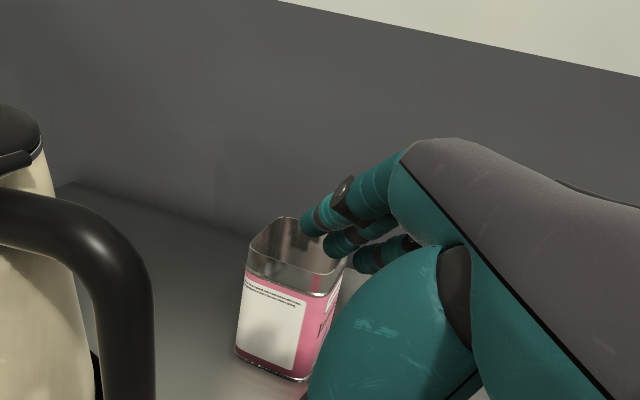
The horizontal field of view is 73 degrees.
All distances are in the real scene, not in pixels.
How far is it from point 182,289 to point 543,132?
40.6cm

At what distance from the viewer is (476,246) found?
3.08 inches

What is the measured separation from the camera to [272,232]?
1.311 ft

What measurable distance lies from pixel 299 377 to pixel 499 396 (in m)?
0.34

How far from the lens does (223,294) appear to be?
0.46 meters

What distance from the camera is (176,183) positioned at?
23.01 inches

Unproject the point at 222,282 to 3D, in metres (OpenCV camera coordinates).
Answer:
(-0.108, 0.091, 0.482)

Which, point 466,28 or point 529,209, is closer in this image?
point 529,209

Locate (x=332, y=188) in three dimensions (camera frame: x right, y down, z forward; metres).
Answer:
(0.015, -0.014, 0.526)

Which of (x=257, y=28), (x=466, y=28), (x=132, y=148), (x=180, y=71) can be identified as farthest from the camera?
(x=132, y=148)

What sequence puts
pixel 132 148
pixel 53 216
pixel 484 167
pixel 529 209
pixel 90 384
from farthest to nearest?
1. pixel 132 148
2. pixel 90 384
3. pixel 53 216
4. pixel 484 167
5. pixel 529 209

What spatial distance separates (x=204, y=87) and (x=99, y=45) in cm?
14.7

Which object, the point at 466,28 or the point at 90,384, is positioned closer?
the point at 90,384

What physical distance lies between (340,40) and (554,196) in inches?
16.55

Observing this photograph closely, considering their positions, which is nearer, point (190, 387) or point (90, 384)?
point (90, 384)

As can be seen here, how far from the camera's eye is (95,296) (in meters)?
0.17

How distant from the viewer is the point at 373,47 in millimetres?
456

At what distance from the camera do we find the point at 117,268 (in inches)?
6.70

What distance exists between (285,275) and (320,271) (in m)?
0.08

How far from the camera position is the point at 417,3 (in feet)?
1.41

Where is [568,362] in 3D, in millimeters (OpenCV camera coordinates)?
(31, 20, 55)

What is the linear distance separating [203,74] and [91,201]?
0.24m

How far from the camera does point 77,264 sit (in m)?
0.17
